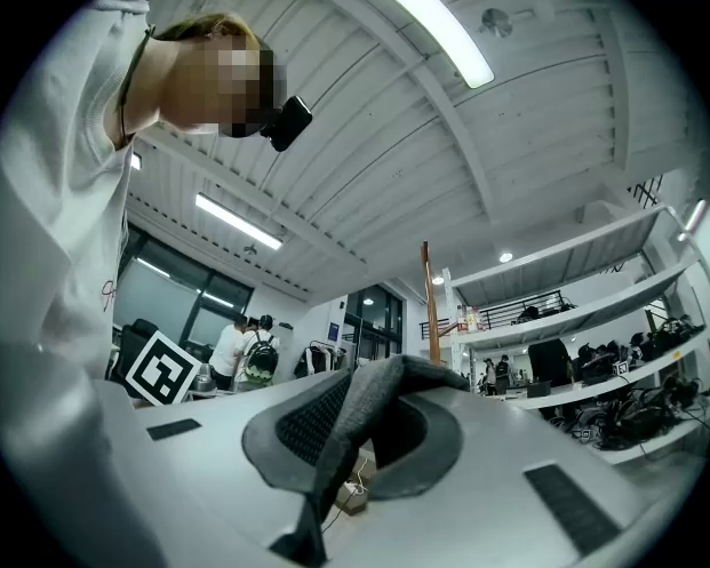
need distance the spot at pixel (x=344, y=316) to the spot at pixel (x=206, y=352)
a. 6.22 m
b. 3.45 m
b
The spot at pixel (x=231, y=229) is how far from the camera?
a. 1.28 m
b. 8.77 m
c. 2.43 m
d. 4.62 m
c
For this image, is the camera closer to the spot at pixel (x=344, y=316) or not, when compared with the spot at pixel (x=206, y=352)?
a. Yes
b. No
b
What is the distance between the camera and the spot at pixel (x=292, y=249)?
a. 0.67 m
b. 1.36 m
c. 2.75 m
c
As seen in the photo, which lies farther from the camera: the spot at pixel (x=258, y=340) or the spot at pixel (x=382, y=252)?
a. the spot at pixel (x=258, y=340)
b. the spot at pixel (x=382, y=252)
b
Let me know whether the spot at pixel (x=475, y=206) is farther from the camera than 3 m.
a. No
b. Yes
a
